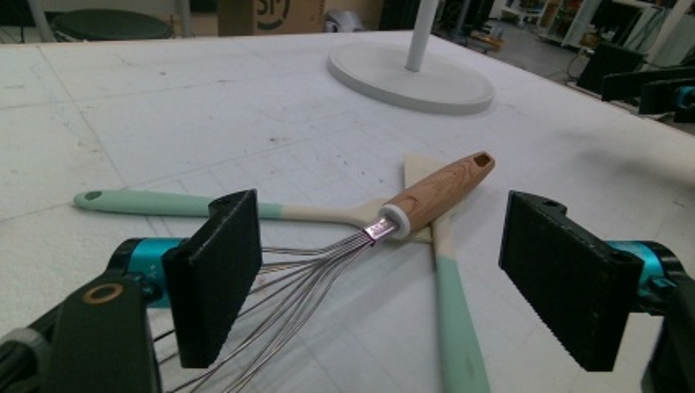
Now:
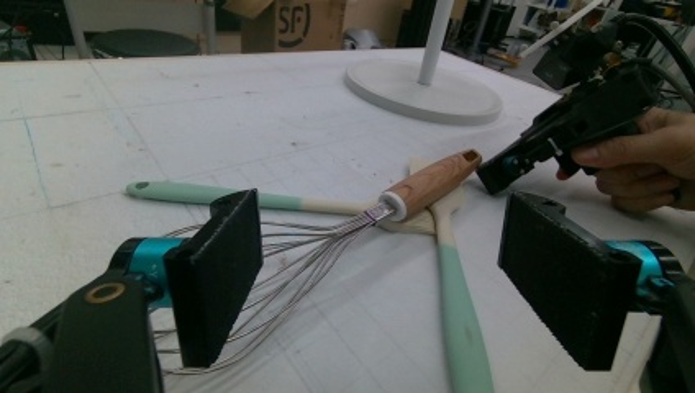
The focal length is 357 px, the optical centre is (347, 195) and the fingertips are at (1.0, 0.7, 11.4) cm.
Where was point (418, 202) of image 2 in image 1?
[424, 216]
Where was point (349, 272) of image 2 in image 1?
[343, 298]
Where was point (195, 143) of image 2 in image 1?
[160, 141]
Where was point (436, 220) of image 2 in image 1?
[434, 226]
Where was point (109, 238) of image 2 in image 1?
[49, 263]
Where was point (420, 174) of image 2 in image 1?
[425, 183]
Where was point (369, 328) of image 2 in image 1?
[365, 366]
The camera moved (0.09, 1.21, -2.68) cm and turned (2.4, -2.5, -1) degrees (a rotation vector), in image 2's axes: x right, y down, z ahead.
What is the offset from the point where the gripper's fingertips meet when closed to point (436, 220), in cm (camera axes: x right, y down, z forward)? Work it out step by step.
In image 1: (434, 226)
Lens distortion: small
Corrected for the turn = (434, 226) rotated by (-2.4, 2.5, 1) degrees = (450, 243)
Disparity in y = 243 - 220 = 23 px
Pixels from centre = 243 - 195 = 48 px
Depth = (focal length * move down - pixels from centre * move ahead) / disparity = (357 * 1.21 - 48 * (-2.68)) / 23 = (431.97 - (-128.64)) / 23 = 560.61 / 23 = 24.4 cm
Right of the camera = (x - centre x) * depth / focal length = (436 - 347) * 24.4 / 357 = 6.1 cm
Down from the camera = (y - centre y) * depth / focal length = (220 - 195) * 24.4 / 357 = 1.7 cm
Offset = (right, down, depth) - fingertips = (6.1, 1.7, 24.4) - (1.0, 0.7, 11.4) = (5.1, 1.0, 13.0) cm
Between the fingers? no
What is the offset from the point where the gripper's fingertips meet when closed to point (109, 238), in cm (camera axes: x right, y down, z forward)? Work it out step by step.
In image 1: (49, 263)
Lens distortion: small
Corrected for the turn = (49, 263) rotated by (-2.4, 2.5, 1) degrees = (71, 271)
Disparity in x = 71 - 109 = -38 px
Pixels from centre = 71 - 347 = -276 px
Depth = (focal length * move right - pixels from centre * move ahead) / disparity = (357 * 0.09 - (-276) * (-2.68)) / (-38) = (32.13 - 739.68) / (-38) = -707.55 / (-38) = 18.6 cm
Right of the camera ~ -12.6 cm
Down from the camera ~ 2.2 cm
Offset = (right, down, depth) - fingertips = (-12.6, 2.2, 18.6) - (1.0, 0.7, 11.4) = (-13.6, 1.5, 7.2) cm
Between the fingers? no
